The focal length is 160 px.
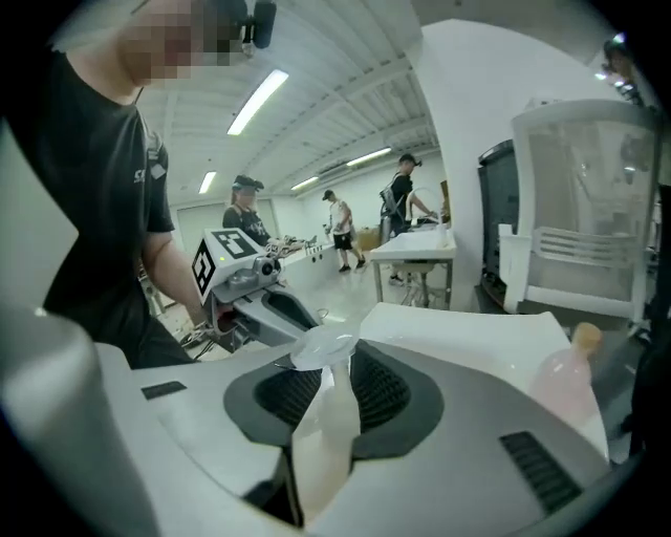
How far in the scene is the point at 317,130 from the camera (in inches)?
102.65

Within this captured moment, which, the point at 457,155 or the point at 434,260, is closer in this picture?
the point at 434,260

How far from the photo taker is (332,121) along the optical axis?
2.383 meters

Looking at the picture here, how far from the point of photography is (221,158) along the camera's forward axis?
2.556 meters

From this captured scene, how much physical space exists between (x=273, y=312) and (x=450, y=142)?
173.0 cm

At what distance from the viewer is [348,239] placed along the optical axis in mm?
3422

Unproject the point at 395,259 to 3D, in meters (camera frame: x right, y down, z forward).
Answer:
(0.332, -0.027, 0.858)

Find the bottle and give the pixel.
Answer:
[563,381]

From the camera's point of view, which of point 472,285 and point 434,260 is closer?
point 434,260

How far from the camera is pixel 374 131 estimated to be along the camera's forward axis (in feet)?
9.602

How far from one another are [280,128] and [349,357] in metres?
3.482

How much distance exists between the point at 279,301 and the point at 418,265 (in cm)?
82.8

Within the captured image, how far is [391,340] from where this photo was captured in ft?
0.917

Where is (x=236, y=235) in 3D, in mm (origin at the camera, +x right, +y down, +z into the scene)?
(-138, -40, 196)

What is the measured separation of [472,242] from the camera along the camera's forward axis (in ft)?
3.563

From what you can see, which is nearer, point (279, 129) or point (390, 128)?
point (279, 129)

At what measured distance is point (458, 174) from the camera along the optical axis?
1.035 metres

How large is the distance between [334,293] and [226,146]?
3.413 metres
